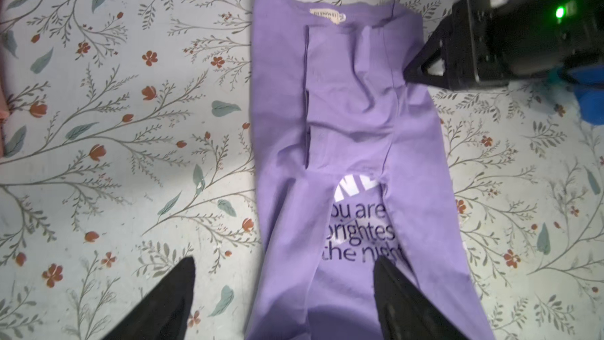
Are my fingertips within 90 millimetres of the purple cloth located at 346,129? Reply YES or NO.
NO
